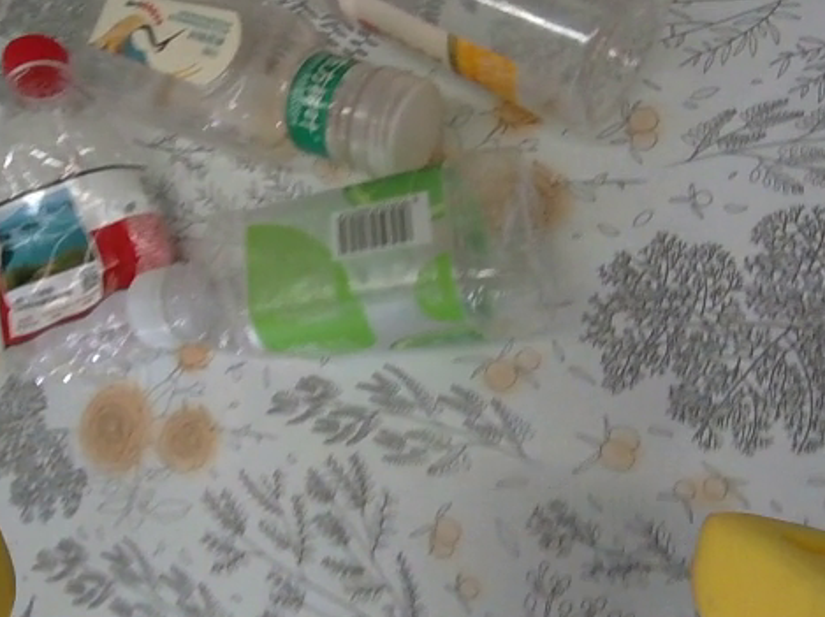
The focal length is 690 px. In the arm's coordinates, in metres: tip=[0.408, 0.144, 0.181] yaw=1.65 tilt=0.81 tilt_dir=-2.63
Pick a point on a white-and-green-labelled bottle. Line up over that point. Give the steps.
White-and-green-labelled bottle: at (252, 83)
Spot straight below the gripper: (538, 510)
Error right in the picture ≈ -0.085 m
Error up in the picture ≈ 0.158 m
Picture right, in the arm's axes = (cos(yaw), sin(yaw)) = (cos(1.65), sin(1.65)) = (-0.079, 0.997)
Picture up, in the arm's axes = (-sin(yaw), cos(yaw)) = (-0.997, -0.079)
Move = error right · picture right + error up · picture up = -0.085 · (-0.079, 0.997) + 0.158 · (-0.997, -0.079) = (-0.151, -0.097) m
Goal = tip + move = (0.408, 0.144) + (-0.151, -0.097) = (0.257, 0.047) m
Distance to move = √((-0.151)² + (-0.097)²) = 0.179 m
Lined up before the move (within 0.02 m)? 0.179 ≥ 0.02, so no
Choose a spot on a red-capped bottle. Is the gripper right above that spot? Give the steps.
Red-capped bottle: at (67, 266)
Spot straight below the gripper: (538, 510)
Error right in the picture ≈ -0.190 m
Error up in the picture ≈ 0.105 m
Picture right, in the arm's axes = (cos(yaw), sin(yaw)) = (cos(1.65), sin(1.65)) = (-0.079, 0.997)
Picture up, in the arm's axes = (-sin(yaw), cos(yaw)) = (-0.997, -0.079)
Move = error right · picture right + error up · picture up = -0.190 · (-0.079, 0.997) + 0.105 · (-0.997, -0.079) = (-0.090, -0.198) m
Goal = tip + move = (0.408, 0.144) + (-0.090, -0.198) = (0.318, -0.054) m
Distance to move = √((-0.090)² + (-0.198)²) = 0.217 m
Lined up (within 0.02 m)? 0.217 ≥ 0.02, so no
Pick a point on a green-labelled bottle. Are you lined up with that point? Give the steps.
Green-labelled bottle: at (359, 266)
Spot straight below the gripper: (538, 510)
Error right in the picture ≈ -0.040 m
Error up in the picture ≈ 0.076 m
Picture right, in the arm's axes = (cos(yaw), sin(yaw)) = (cos(1.65), sin(1.65)) = (-0.079, 0.997)
Picture up, in the arm's axes = (-sin(yaw), cos(yaw)) = (-0.997, -0.079)
Move = error right · picture right + error up · picture up = -0.040 · (-0.079, 0.997) + 0.076 · (-0.997, -0.079) = (-0.073, -0.046) m
Goal = tip + move = (0.408, 0.144) + (-0.073, -0.046) = (0.335, 0.098) m
Distance to move = √((-0.073)² + (-0.046)²) = 0.086 m
Lined up (within 0.02 m)? 0.086 ≥ 0.02, so no
